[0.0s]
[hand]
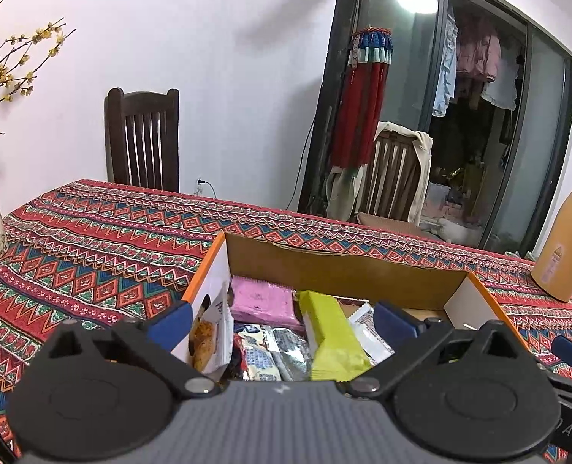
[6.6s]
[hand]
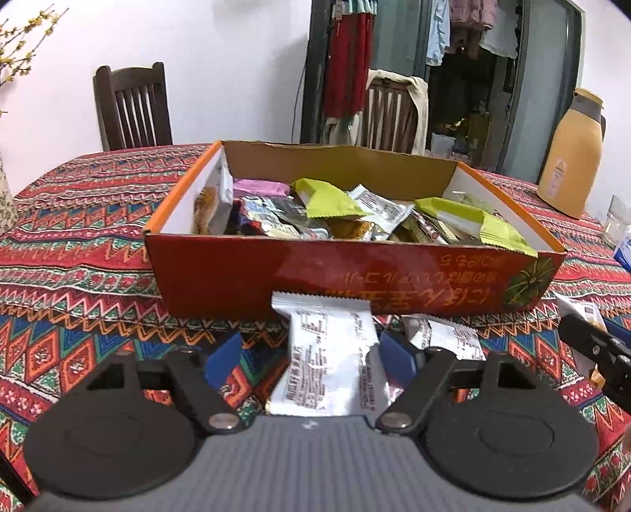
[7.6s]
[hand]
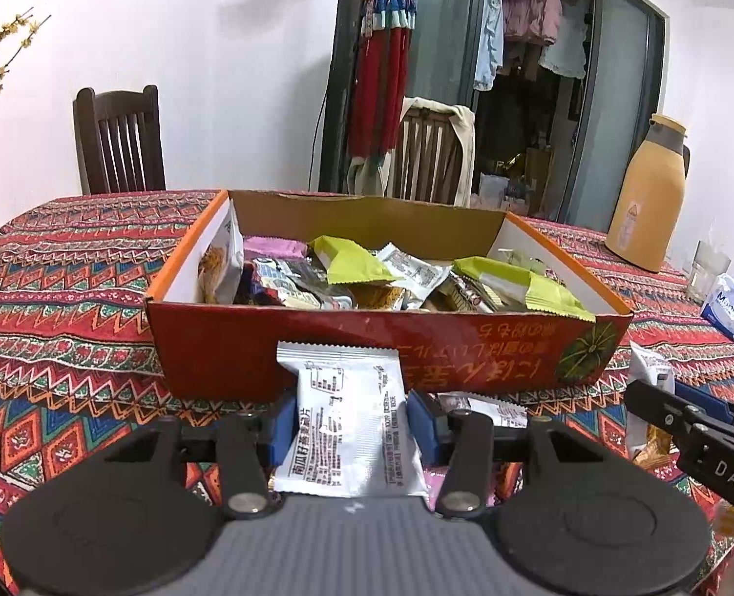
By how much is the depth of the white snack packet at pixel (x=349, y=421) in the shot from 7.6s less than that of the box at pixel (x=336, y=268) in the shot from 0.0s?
17.9 centimetres
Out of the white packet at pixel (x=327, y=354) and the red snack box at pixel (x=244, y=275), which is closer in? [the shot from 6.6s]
The white packet
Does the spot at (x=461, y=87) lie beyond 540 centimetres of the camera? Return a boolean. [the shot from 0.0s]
False
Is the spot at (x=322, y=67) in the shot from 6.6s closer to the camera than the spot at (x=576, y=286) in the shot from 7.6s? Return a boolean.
False
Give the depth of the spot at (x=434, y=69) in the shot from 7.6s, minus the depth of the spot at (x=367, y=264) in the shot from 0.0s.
139.9 centimetres
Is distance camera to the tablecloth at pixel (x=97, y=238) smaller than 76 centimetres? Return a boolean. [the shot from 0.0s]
True
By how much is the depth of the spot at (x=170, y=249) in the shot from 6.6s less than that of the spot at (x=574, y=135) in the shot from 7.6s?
278.3 centimetres
